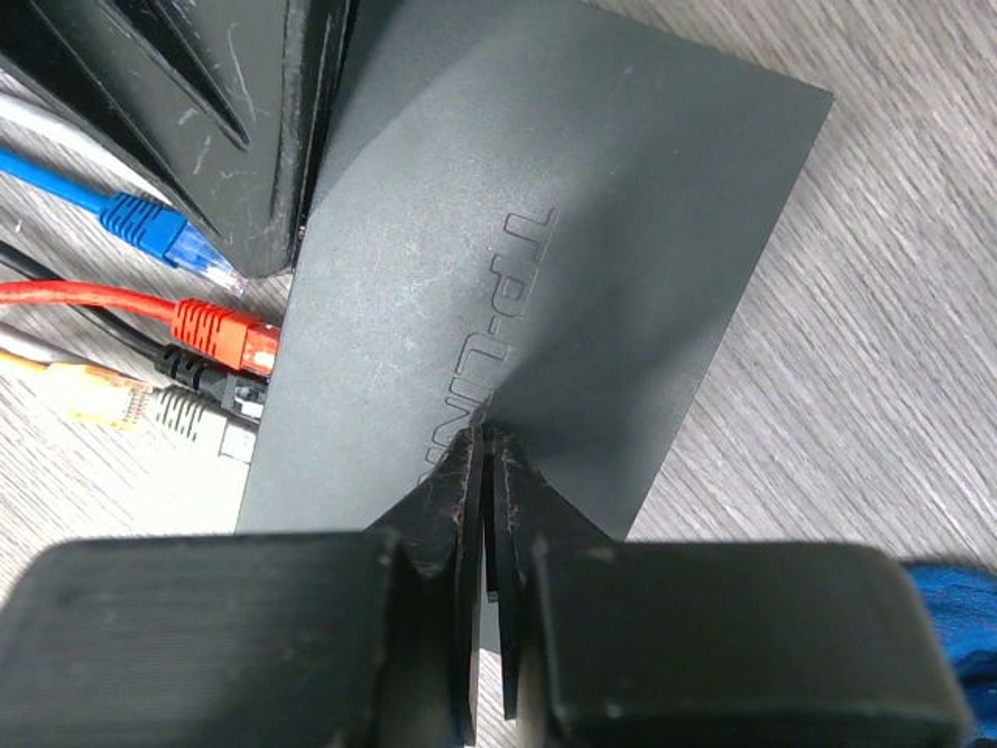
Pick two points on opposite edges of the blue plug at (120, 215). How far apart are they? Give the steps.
Physical size ≈ 1.2 cm
Opposite edges: (111, 234), (131, 195)
Size in pixels = √((131 − 111)² + (234 − 195)²) = 44 px
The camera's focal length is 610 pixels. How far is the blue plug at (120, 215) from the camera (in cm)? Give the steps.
Depth = focal length × physical size / size in pixels = 610 × 1.2 / 44 = 16.6 cm
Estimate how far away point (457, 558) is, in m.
0.07
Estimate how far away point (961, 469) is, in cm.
16.5
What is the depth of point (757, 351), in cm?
16.2
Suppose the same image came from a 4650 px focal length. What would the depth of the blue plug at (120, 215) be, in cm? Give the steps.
Depth = focal length × physical size / size in pixels = 4650 × 1.2 / 44 = 126.8 cm
